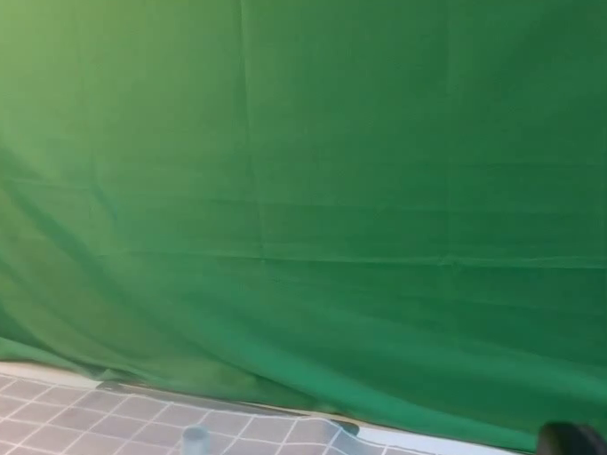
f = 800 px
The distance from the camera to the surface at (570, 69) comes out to 0.661 m.
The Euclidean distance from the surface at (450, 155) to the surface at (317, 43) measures 0.157 m.
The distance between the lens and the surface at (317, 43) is 0.741 m.
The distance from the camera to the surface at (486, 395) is 0.748 m.
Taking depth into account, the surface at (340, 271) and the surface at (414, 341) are 0.099 m apart.
